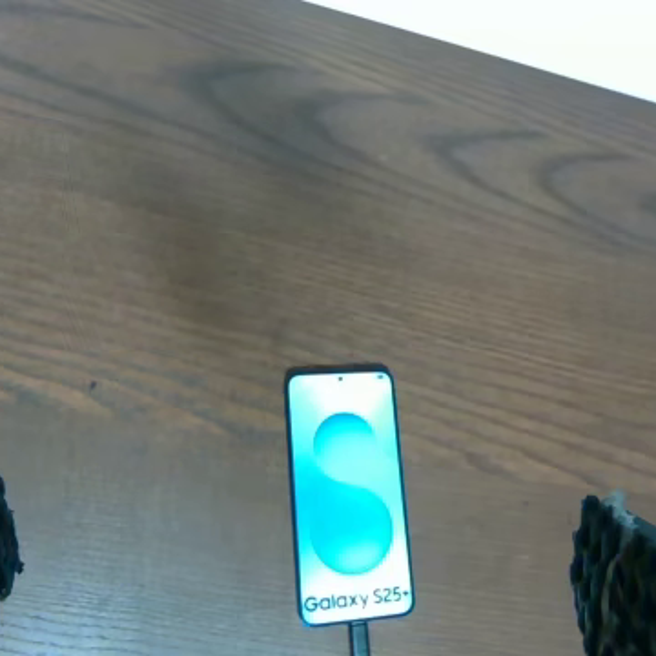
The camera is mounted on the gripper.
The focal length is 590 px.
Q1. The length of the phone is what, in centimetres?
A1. 15.9cm

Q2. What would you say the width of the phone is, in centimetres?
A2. 7.5cm

